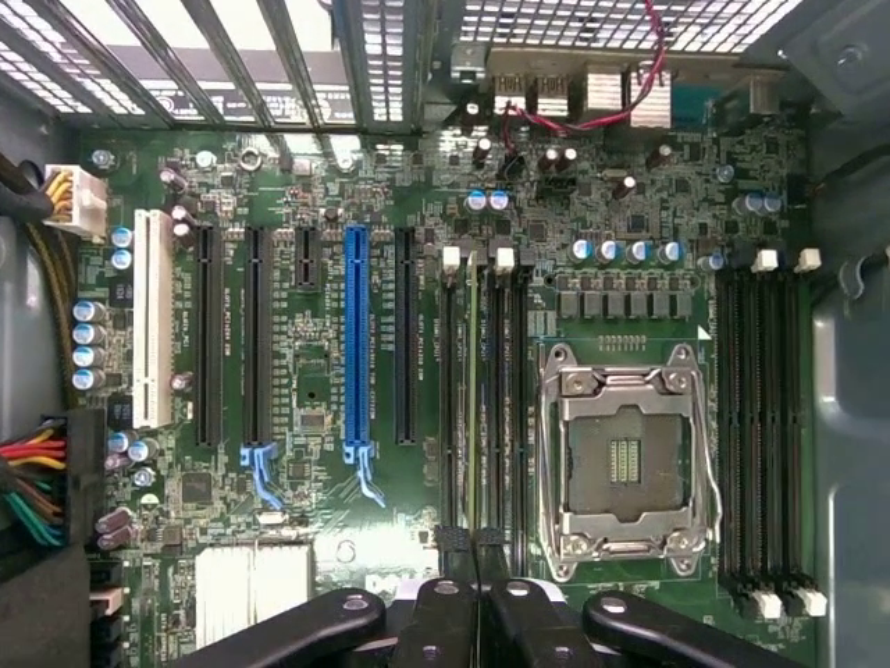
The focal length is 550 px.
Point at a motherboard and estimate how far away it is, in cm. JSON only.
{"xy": [369, 344], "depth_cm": 23.3}
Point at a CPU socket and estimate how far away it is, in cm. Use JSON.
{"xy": [626, 472], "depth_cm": 24.0}
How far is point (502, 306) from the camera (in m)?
0.237
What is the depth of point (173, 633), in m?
0.226
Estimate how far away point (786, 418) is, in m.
0.245
